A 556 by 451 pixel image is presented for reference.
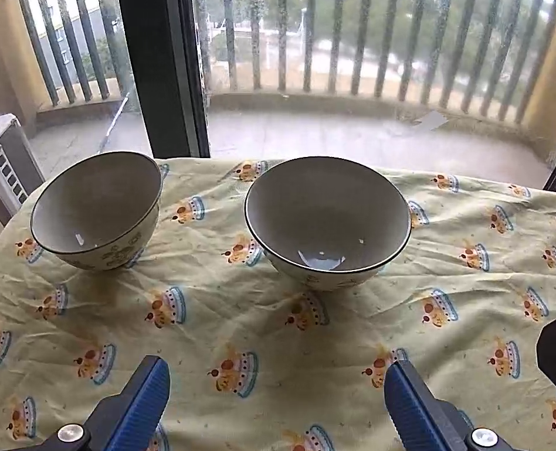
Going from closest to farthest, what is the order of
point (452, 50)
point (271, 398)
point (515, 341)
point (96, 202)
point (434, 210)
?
1. point (271, 398)
2. point (515, 341)
3. point (96, 202)
4. point (434, 210)
5. point (452, 50)

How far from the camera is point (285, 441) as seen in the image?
0.704 ft

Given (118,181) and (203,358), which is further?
(118,181)

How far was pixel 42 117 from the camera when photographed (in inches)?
78.44

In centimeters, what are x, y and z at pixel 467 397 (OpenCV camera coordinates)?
(15.1, 13.1, 23.2)

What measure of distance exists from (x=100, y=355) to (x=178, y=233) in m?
0.14

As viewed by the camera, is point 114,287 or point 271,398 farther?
point 114,287

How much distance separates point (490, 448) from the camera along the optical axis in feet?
0.20

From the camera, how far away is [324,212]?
0.31 meters

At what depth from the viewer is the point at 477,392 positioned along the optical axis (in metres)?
0.23

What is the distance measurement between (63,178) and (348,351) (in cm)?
30.3

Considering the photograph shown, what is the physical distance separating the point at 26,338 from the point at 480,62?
0.71 metres

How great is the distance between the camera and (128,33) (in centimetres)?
41.9

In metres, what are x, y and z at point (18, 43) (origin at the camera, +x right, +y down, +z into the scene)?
(-1.596, -1.209, 1.613)

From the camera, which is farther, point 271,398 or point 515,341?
point 515,341

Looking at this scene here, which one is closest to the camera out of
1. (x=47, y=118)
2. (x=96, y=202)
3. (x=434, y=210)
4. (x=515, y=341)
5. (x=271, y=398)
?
(x=271, y=398)

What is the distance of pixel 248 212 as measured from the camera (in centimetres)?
26.8

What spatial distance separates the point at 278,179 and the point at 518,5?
0.49 meters

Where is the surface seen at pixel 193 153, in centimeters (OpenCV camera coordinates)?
(-14.1, -12.3, 58.8)

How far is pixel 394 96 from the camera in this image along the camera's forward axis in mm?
554

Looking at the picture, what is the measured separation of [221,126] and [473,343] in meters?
0.51

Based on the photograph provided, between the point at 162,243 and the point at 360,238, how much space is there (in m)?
0.18

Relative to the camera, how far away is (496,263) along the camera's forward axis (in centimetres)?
32.3
